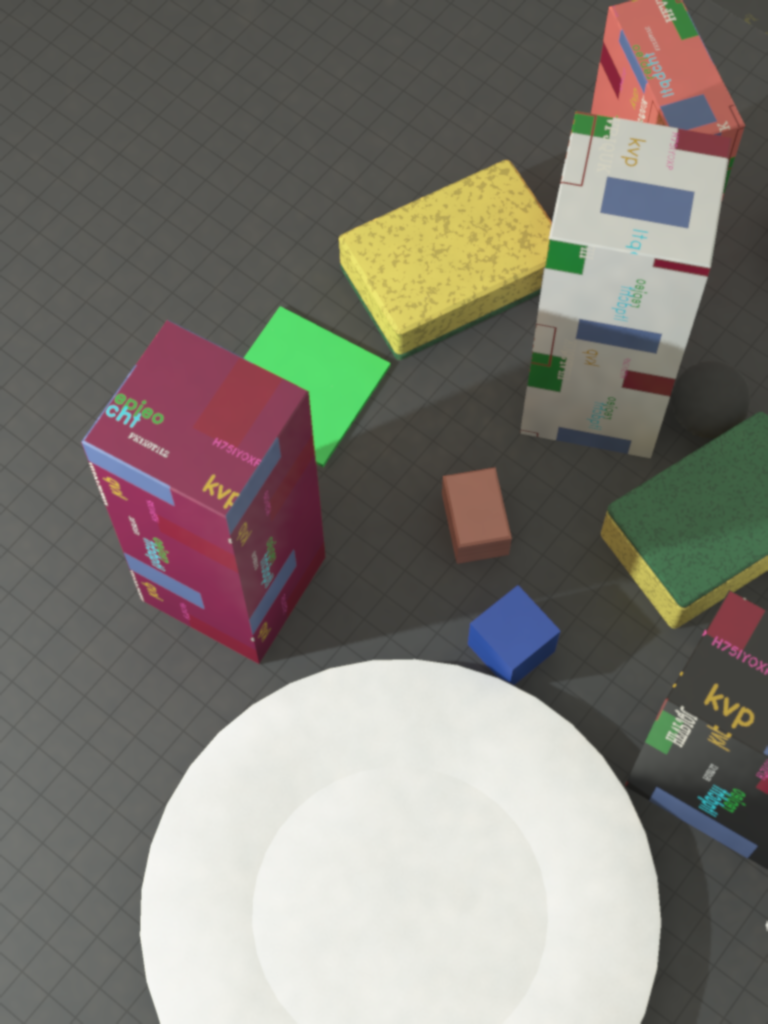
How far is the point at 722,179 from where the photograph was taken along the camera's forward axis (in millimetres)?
800

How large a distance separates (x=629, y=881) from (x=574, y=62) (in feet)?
1.67

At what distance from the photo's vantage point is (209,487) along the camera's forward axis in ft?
2.45

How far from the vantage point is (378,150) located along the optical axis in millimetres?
1050

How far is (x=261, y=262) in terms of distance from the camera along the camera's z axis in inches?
40.12

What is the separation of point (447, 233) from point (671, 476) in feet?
0.63

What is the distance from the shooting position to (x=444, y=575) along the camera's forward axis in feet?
3.08

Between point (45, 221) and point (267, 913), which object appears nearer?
point (267, 913)

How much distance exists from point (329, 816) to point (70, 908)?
0.14m

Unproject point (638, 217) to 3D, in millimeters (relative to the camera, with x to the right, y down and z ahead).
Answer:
(116, -134, 792)

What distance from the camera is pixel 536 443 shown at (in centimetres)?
97.1

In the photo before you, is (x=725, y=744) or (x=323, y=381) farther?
(x=323, y=381)

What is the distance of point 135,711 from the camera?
91.1cm

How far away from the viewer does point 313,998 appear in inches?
33.39

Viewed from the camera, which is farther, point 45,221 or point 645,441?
point 45,221

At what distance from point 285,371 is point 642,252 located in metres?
0.27

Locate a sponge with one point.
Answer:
(449, 259)

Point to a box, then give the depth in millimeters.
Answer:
(212,488), 746 millimeters

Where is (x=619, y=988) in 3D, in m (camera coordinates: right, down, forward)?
(0.114, 0.230, 0.840)
